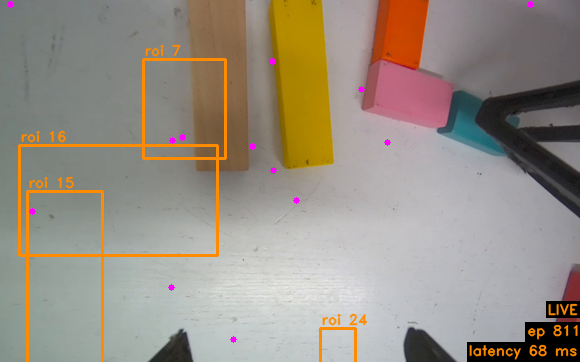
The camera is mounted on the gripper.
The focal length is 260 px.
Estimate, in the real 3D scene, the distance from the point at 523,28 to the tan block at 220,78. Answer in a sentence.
The direct distance between the point at 523,28 and the tan block at 220,78 works out to 23.3 centimeters.

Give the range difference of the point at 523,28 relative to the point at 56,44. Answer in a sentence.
Behind the point at 56,44, at a greater camera distance, sits the point at 523,28, by 6.1 centimeters.

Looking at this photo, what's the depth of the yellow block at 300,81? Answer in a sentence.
As far as I can tell, the yellow block at 300,81 is 15.7 centimeters from the camera.

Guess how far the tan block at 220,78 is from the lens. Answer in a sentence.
The range from the camera to the tan block at 220,78 is 14.8 centimeters.

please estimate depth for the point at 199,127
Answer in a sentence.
Measured from the camera, the point at 199,127 is 14.8 centimeters away.

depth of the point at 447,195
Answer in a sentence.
Along the camera's viewing axis, the point at 447,195 is 19.7 centimeters out.

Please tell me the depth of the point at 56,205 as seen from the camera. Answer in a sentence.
From the viewpoint of this photo, the point at 56,205 is 14.4 centimeters away.

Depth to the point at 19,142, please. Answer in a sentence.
Looking through the camera, the point at 19,142 is about 13.9 centimeters away.

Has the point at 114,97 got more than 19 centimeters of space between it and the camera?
Nope

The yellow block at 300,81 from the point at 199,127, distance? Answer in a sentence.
As the crow flies, the yellow block at 300,81 to the point at 199,127 is 6.2 centimeters.

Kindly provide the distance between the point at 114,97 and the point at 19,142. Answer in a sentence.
The point at 114,97 and the point at 19,142 sit about 4.8 centimeters from each other.

